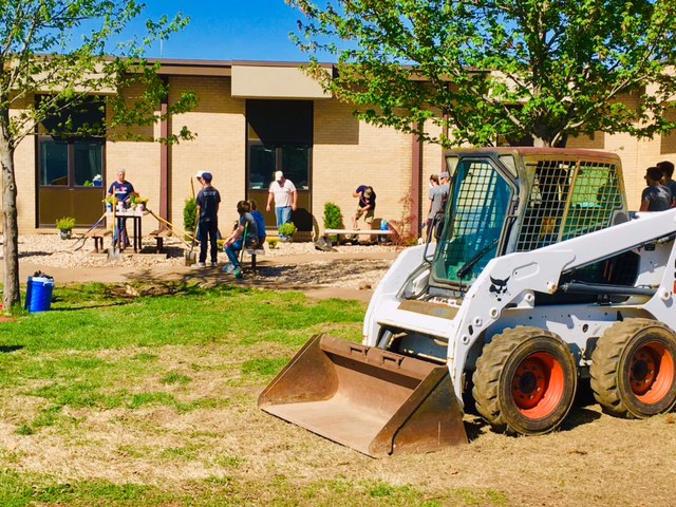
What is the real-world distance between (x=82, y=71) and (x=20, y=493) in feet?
28.2

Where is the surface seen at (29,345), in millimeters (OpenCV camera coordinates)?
(-3414, 1021, 10898)

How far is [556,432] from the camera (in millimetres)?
7531

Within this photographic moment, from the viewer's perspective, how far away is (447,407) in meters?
6.99

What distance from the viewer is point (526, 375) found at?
24.5 feet

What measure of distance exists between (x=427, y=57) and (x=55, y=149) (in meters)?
15.6

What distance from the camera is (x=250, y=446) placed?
23.7ft

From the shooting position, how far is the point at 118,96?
13.9m

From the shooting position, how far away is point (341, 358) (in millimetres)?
8195

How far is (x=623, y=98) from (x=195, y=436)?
20414 mm

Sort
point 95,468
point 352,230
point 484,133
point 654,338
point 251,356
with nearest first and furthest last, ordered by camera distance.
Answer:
1. point 95,468
2. point 654,338
3. point 251,356
4. point 484,133
5. point 352,230

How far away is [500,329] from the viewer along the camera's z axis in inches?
301

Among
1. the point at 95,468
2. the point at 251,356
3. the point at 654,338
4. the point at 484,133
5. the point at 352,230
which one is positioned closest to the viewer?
the point at 95,468

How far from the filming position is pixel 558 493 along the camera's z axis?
6160 millimetres

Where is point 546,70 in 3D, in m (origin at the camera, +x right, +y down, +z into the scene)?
(2.75, -2.41, 12.99)

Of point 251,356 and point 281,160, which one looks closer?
point 251,356

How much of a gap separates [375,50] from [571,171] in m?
6.40

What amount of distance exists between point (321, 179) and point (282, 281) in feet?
33.2

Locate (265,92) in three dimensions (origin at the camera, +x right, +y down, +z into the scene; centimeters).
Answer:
(-184, -410, 2508)

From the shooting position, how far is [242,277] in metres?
16.8

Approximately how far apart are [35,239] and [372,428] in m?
18.3

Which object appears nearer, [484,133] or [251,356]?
[251,356]

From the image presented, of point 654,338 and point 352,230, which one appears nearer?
point 654,338
